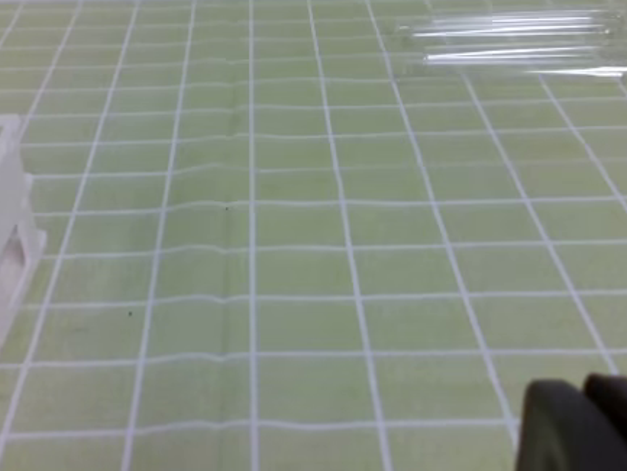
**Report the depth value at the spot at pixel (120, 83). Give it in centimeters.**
59.4 centimeters

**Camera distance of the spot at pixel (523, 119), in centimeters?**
55.6 centimeters

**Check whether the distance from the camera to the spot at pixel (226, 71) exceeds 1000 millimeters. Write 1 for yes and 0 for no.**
0

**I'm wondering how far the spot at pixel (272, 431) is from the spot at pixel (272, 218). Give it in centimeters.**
15.0 centimeters

